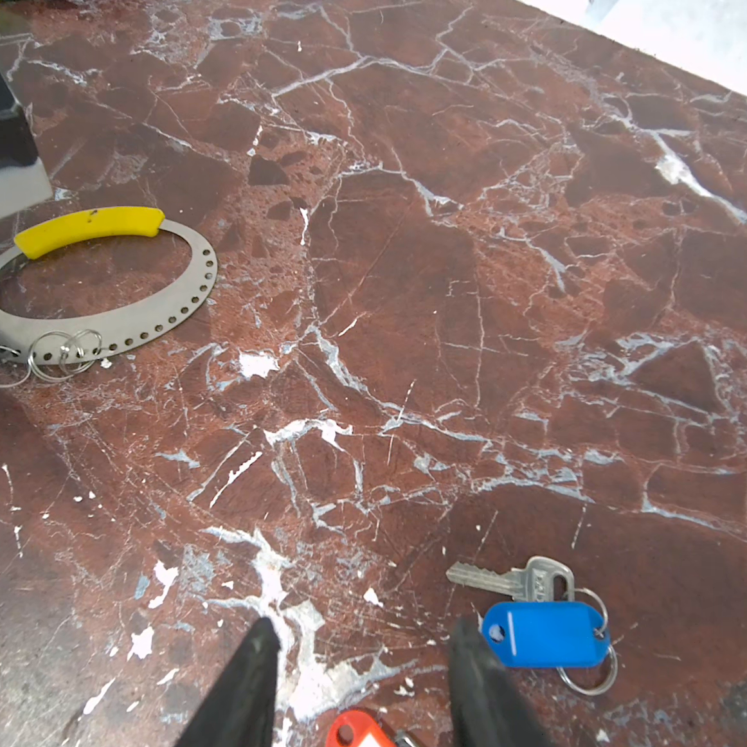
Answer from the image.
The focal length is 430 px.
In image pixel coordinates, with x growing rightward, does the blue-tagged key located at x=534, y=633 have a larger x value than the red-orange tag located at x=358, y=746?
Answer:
yes
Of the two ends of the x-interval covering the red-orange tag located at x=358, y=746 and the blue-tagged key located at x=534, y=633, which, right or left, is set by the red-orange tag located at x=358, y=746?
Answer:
left
